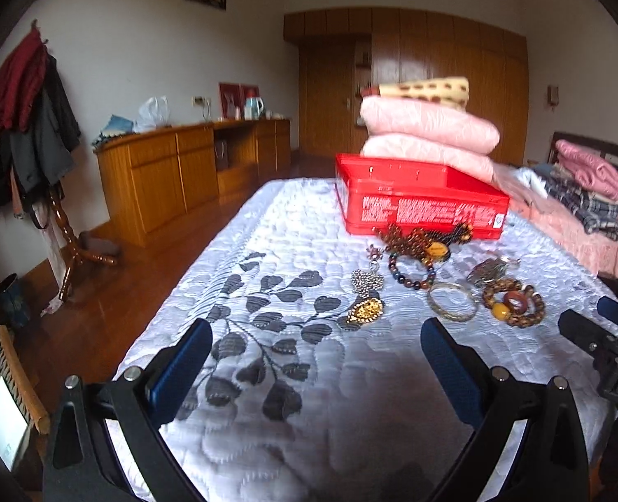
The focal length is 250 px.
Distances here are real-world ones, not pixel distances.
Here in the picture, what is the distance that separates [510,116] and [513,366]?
393.1 centimetres

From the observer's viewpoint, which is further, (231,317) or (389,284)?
(389,284)

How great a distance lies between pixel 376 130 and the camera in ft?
3.424

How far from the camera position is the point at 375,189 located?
0.277m

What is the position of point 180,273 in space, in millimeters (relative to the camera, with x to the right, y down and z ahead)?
(-633, 110, 1136)

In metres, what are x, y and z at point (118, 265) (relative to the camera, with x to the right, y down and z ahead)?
(-1.122, 0.082, 1.177)

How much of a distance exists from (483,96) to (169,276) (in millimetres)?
3969

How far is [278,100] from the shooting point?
326.0 centimetres

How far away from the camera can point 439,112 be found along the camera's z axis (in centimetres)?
87.5

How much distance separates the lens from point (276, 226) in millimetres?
334

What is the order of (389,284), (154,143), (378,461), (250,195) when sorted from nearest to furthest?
(378,461)
(389,284)
(154,143)
(250,195)

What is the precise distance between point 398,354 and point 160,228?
1653 mm

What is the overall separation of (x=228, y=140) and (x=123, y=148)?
1.247 metres

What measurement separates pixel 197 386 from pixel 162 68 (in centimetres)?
236.5

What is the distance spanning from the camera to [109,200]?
1326 mm

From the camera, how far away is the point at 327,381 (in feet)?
0.440

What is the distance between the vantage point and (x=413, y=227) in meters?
0.298

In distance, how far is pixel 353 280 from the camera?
0.218 m

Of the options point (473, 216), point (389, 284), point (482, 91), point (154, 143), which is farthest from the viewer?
point (482, 91)

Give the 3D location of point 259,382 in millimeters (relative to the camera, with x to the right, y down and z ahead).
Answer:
(-30, 77, 132)

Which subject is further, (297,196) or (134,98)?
(134,98)

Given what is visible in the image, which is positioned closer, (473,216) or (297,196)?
(473,216)

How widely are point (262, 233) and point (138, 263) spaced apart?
1.275 metres
